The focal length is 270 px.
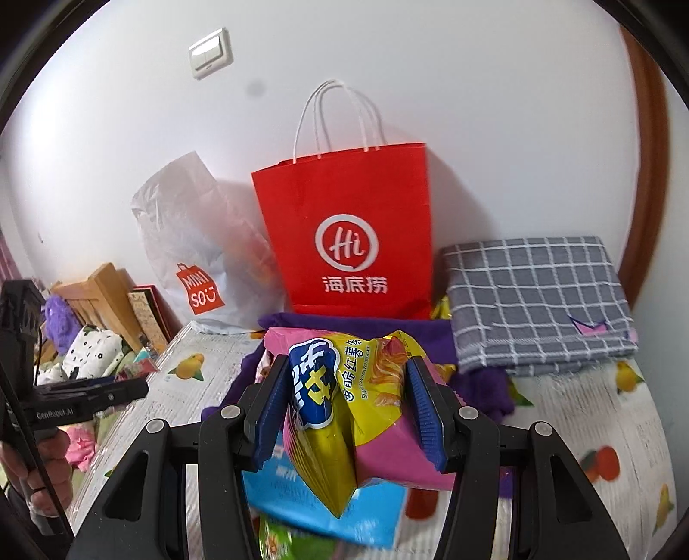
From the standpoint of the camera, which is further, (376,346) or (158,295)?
(158,295)

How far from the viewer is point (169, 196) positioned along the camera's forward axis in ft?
0.966

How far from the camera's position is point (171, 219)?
0.312m

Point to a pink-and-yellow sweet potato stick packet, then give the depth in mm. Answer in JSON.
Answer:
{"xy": [352, 409], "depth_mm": 90}

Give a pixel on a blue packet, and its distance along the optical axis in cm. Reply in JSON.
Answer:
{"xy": [373, 513], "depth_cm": 15.7}

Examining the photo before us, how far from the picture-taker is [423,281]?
360 millimetres

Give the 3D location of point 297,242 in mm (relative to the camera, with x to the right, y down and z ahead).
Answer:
(-73, -71, 363)

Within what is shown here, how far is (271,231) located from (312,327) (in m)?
0.165

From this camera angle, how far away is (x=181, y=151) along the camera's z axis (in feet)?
1.339

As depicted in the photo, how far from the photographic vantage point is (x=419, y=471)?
0.263 ft

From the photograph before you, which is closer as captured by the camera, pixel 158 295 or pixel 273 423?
pixel 273 423

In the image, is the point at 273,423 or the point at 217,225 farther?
the point at 217,225

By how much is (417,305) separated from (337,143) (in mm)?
280

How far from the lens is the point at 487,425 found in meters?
0.066

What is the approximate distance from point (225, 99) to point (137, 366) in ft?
1.449

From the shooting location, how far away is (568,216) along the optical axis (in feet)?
1.125

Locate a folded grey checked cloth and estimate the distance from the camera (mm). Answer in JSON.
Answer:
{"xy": [538, 296], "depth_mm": 335}

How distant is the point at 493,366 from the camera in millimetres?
281

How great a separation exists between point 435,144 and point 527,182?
0.169 meters

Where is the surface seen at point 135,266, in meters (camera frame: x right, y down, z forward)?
(-0.701, -0.089, 0.657)
